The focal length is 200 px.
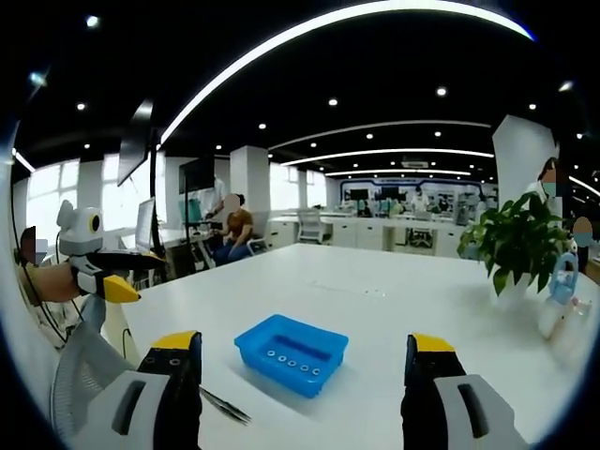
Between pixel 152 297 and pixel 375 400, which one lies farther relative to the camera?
pixel 152 297

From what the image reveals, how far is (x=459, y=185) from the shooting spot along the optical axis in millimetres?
4404

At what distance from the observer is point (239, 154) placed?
3.976m

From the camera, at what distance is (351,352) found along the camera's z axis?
1.090 ft

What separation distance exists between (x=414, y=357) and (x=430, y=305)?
0.503 metres

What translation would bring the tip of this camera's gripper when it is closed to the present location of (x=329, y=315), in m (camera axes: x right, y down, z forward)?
(0.065, 0.132, 0.350)

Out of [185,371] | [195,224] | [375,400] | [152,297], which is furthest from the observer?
[195,224]

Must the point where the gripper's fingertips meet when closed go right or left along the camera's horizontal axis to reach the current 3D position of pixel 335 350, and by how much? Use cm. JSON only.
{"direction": "right", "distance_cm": 5.4}

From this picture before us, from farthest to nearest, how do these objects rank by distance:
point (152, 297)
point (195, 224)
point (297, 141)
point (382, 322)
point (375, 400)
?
point (297, 141), point (195, 224), point (152, 297), point (382, 322), point (375, 400)

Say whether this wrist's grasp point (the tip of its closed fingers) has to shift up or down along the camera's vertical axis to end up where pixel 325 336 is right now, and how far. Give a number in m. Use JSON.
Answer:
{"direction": "down", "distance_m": 0.111}

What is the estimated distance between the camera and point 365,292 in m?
0.594

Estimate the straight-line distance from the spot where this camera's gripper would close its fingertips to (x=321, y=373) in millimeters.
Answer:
164

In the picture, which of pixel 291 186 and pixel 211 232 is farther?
pixel 291 186

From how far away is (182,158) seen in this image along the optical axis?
3.711 meters

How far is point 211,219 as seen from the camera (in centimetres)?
229.4

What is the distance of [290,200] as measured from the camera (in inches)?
218.53

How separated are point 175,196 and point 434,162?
22.882 ft

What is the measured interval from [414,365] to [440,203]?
20.971 feet

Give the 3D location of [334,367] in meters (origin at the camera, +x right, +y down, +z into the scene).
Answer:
(0.049, 0.198, 0.257)

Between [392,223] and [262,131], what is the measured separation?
3035 millimetres

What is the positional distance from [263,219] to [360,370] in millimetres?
2376

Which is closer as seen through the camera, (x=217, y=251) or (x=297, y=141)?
(x=217, y=251)

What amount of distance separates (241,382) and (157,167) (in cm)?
462.8

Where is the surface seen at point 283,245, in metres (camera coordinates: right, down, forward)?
(-0.351, 0.102, 3.651)

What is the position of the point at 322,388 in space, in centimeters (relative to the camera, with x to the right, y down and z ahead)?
(3.1, 23.4, 24.5)

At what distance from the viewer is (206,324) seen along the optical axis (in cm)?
41.7

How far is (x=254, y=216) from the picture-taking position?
96.56 inches
